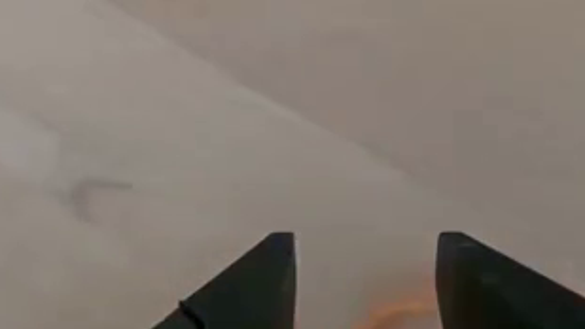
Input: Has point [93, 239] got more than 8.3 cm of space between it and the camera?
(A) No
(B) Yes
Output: B
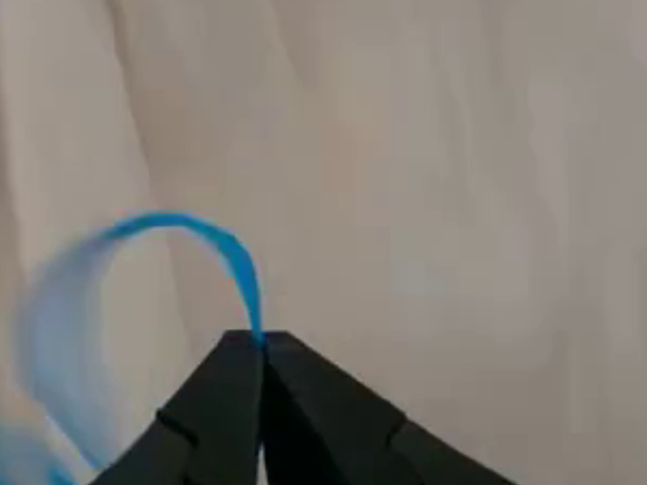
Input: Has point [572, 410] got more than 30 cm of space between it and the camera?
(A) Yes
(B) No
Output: B
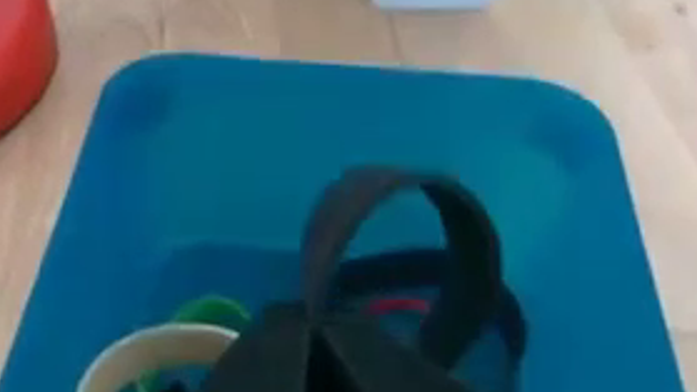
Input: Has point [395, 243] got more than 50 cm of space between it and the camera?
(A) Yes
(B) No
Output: B
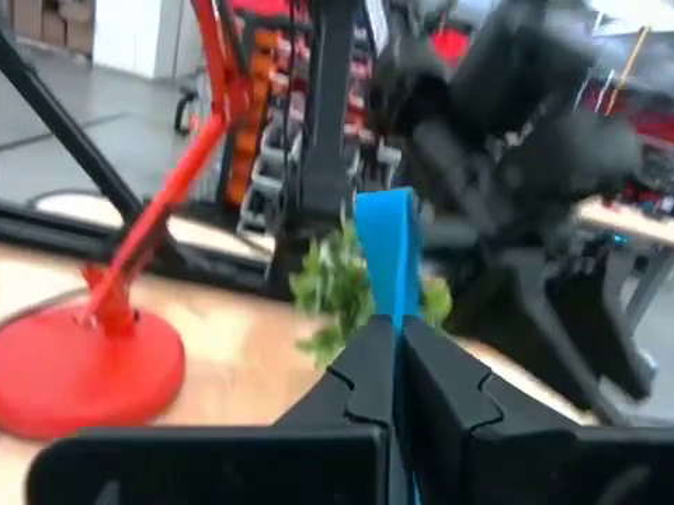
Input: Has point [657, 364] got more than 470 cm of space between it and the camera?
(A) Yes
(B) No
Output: B
